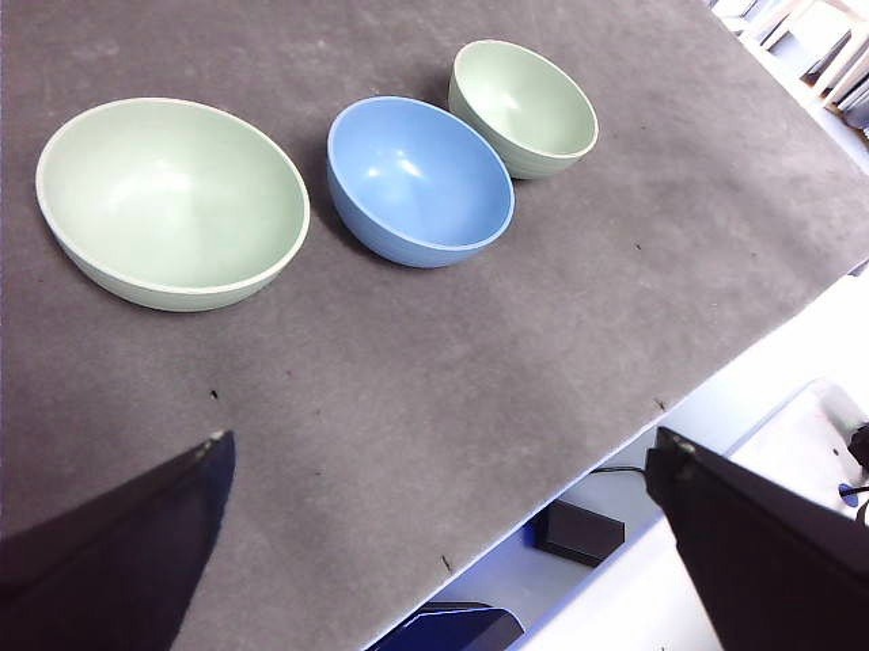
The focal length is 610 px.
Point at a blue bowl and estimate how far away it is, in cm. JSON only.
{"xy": [418, 181], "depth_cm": 48.0}
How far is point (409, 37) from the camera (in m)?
0.60
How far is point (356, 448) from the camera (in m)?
0.36
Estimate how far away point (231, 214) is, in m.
0.40
